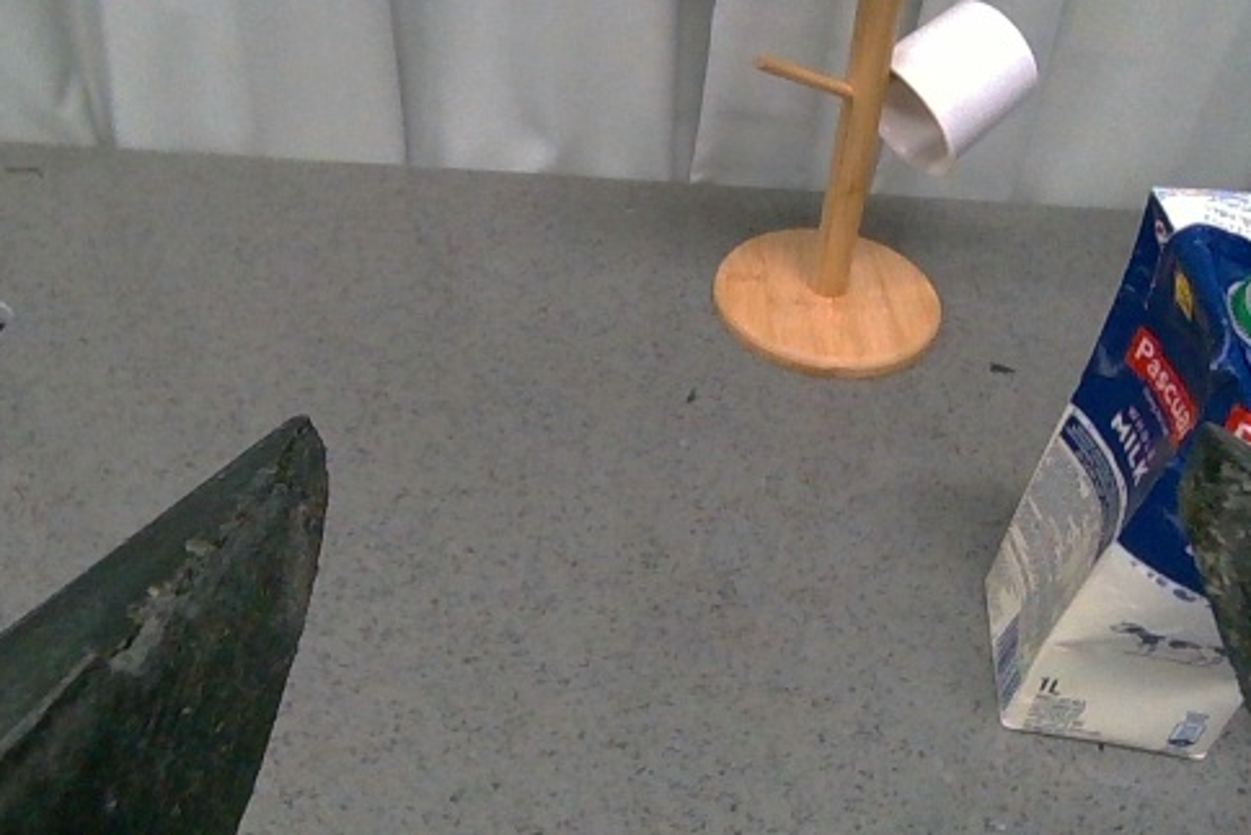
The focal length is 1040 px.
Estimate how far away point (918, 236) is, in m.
0.676
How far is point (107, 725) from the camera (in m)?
0.066
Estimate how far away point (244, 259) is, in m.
0.612
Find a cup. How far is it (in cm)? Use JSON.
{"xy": [962, 71], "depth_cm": 51.1}
